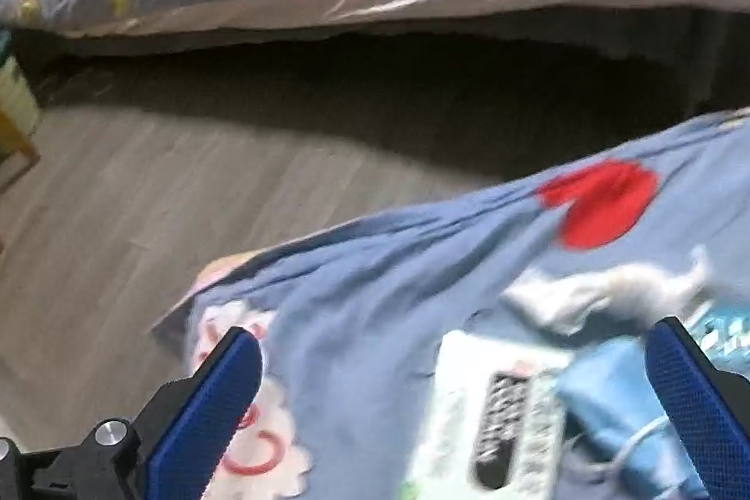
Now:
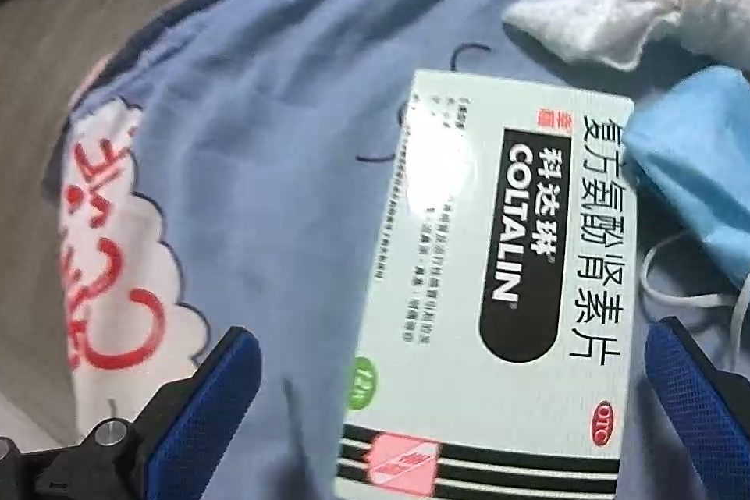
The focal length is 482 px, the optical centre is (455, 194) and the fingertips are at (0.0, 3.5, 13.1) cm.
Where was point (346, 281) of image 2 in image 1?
[401, 443]
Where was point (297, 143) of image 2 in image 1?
[374, 359]
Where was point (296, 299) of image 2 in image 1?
[371, 449]
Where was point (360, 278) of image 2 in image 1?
[408, 441]
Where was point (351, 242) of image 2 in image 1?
[404, 423]
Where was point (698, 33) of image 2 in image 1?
[621, 309]
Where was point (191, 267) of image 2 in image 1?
[304, 423]
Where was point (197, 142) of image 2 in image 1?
[310, 349]
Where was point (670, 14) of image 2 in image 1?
[604, 298]
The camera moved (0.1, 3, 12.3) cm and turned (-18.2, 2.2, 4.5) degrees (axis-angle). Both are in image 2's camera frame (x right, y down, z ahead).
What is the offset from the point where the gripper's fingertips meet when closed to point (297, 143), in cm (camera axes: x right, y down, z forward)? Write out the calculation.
Same point in image 1: (374, 359)
Lens distortion: small
Corrected for the turn = (374, 359) rotated by (18.2, -2.2, -4.5) degrees = (367, 207)
Shift in x = 367 - 297 = 70 px
Pixels from centre = 367 - 455 = -88 px
Depth = (focal length * move right - pixels from centre * move ahead) / shift = (482 * 0.1 - (-88) * 12.3) / 70 = (48.2 - (-1082.4)) / 70 = 1130.6 / 70 = 16.2 cm
Right of the camera ~ -5.5 cm
Down from the camera ~ -1.8 cm
Offset = (right, down, depth) - fingertips = (-5.5, -1.8, 16.2) - (0.0, 3.5, 13.1) = (-5.5, -5.3, 3.1) cm
Is that point where the fingertips would close? no
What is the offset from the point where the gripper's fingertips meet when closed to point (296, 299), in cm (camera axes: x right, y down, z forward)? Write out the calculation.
Same point in image 1: (371, 449)
Lens distortion: significant, but it mostly cancels in the depth
Corrected for the turn = (371, 449) rotated by (18.2, -2.2, -4.5) degrees = (374, 283)
Shift in x = 374 - 296 = 78 px
Pixels from centre = 374 - 455 = -81 px
Depth = (focal length * move right - pixels from centre * move ahead) / shift = (482 * 0.1 - (-81) * 12.3) / 78 = (48.2 - (-996.3)) / 78 = 1044.5 / 78 = 13.4 cm
Right of the camera ~ -4.7 cm
Down from the camera ~ 3.1 cm
Offset = (right, down, depth) - fingertips = (-4.7, 3.1, 13.4) - (0.0, 3.5, 13.1) = (-4.7, -0.4, 0.3) cm
Is that point where the fingertips would close? maybe
